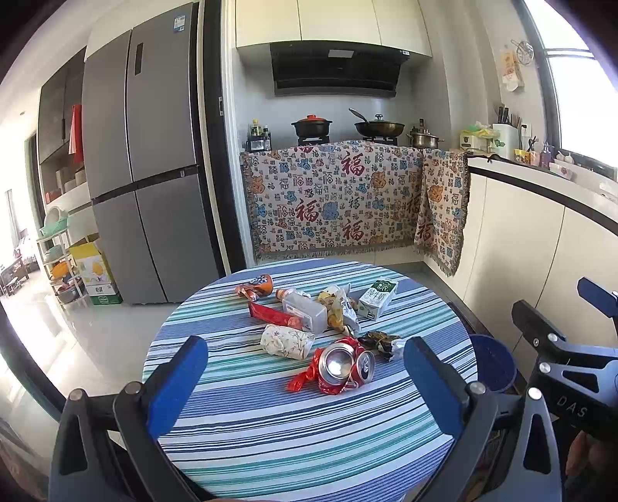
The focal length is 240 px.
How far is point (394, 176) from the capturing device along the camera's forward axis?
1.12 m

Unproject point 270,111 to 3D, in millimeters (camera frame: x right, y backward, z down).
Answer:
(-243, -1421, -1083)

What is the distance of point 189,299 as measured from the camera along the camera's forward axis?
0.55 m

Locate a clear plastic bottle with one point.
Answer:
(303, 309)

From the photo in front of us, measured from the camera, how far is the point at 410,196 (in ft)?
3.84

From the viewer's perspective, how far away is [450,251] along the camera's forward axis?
40.45 inches

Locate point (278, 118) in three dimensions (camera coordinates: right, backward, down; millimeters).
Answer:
(-186, -1451, -1035)

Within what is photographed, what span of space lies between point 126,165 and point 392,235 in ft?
5.11

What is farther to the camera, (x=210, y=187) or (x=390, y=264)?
(x=390, y=264)

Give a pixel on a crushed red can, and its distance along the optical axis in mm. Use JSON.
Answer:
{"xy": [342, 365], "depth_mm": 312}

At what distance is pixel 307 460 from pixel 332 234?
1.11m

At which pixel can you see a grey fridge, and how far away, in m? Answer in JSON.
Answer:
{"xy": [147, 166], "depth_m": 0.964}

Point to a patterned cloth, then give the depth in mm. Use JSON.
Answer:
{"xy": [336, 197], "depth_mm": 1157}

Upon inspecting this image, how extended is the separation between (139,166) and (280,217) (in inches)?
33.12

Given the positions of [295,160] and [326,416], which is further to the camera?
[295,160]

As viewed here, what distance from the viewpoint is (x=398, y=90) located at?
137.7 centimetres

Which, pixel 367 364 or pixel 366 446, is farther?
pixel 367 364

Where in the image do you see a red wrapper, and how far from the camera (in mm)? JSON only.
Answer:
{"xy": [272, 315], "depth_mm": 442}

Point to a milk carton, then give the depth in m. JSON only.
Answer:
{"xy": [377, 298], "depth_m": 0.459}

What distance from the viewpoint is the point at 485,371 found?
59.7cm

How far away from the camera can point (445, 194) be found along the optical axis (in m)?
0.99

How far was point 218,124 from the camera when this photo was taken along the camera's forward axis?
2.970 ft

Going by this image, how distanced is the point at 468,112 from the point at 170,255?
80.19 inches
